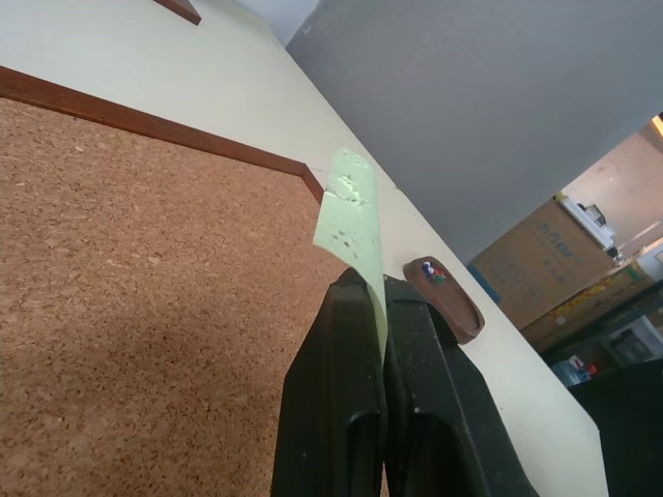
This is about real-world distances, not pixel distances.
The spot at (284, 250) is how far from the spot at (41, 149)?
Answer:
Roughly 120 mm.
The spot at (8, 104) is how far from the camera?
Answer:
The depth is 157 mm.
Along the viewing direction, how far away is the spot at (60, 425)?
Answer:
The spot at (60, 425) sits about 99 mm away.
